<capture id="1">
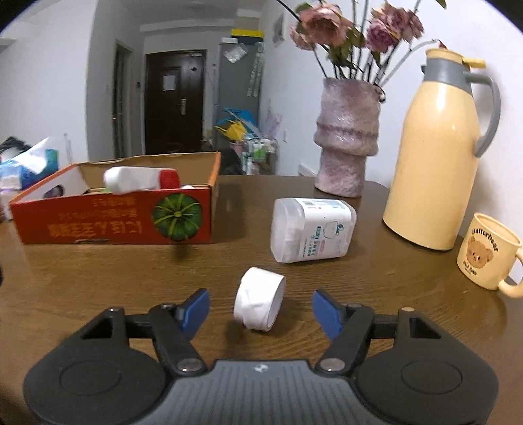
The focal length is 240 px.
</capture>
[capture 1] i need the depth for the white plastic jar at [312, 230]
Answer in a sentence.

Its depth is about 24.2 centimeters.

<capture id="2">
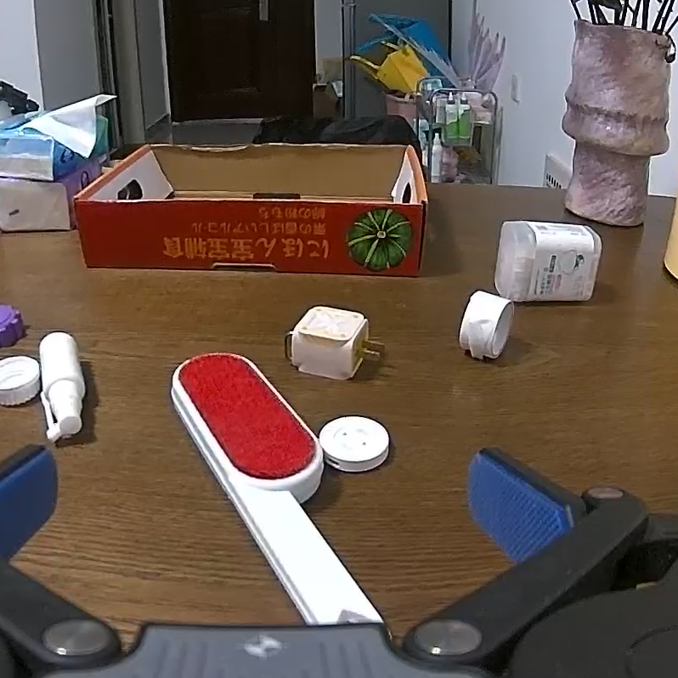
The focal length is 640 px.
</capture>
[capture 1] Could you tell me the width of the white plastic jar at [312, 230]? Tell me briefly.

Around 9.3 centimeters, I'd say.

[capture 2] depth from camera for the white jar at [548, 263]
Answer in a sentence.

Its depth is about 49.4 centimeters.

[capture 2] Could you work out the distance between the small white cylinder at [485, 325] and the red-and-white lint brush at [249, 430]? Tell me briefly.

19.1 centimeters

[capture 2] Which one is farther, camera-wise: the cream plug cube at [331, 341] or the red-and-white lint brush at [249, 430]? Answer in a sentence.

The cream plug cube is farther.

